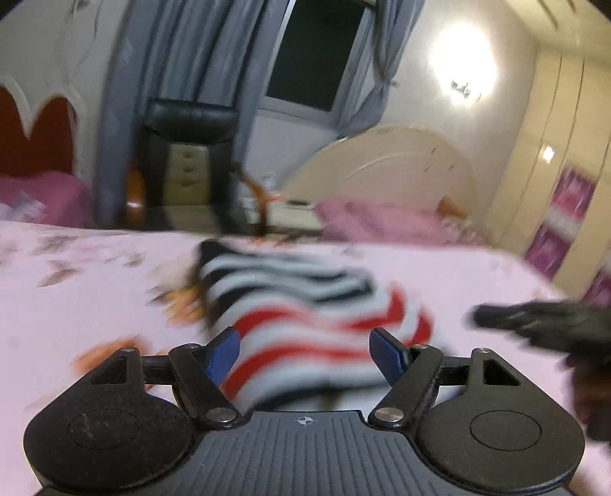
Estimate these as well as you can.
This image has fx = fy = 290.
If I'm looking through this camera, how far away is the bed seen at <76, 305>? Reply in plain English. Somewhere near 0.21m.
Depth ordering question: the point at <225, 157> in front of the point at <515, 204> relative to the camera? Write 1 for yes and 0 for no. 1
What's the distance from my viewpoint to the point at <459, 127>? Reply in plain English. 1.81m from the camera.
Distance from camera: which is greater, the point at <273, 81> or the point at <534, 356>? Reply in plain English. I'd go with the point at <273, 81>.
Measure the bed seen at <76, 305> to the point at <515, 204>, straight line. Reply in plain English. Somewhere around 3.23m.
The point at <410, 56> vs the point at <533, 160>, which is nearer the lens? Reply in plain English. The point at <410, 56>, I think.
